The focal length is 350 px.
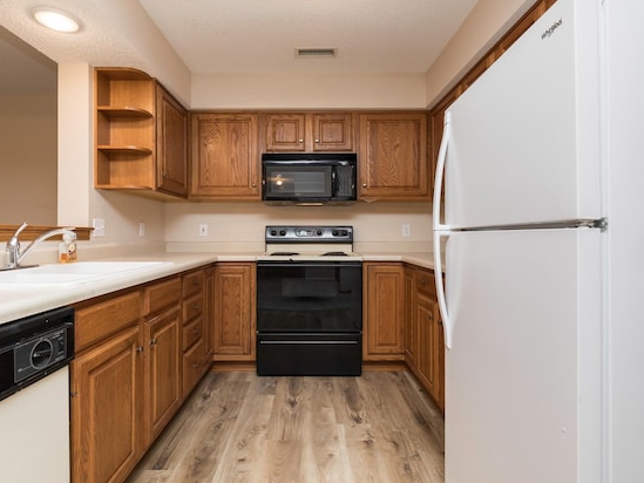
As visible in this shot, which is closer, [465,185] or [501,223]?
[501,223]

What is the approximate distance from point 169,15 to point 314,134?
4.22 ft

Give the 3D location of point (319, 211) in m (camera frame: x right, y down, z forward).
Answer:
(-0.03, -0.27, 3.14)

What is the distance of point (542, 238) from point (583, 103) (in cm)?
28

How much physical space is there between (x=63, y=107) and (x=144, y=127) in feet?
1.42

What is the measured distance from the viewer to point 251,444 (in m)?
1.71

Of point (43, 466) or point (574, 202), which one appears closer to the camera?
point (574, 202)

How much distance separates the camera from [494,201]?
3.20ft

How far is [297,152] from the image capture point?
2837mm

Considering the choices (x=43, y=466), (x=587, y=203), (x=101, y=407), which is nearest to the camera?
(x=587, y=203)

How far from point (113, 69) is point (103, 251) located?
3.58ft

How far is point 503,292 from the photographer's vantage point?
0.94 meters

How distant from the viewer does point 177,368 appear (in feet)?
6.04

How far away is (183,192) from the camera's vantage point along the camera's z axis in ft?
8.83

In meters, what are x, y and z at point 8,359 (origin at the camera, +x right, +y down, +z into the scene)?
(-0.71, 0.27, 0.75)

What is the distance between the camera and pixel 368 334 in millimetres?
2663

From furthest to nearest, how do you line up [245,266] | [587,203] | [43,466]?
[245,266] → [43,466] → [587,203]

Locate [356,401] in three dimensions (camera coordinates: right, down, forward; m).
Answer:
(0.21, 1.00, 2.19)

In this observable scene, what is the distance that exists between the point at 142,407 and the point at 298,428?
0.82 m

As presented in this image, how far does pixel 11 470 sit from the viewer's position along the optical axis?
0.75 metres

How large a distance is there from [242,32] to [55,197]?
7.80ft

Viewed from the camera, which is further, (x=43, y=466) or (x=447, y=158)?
(x=447, y=158)

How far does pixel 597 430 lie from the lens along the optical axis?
28.5 inches
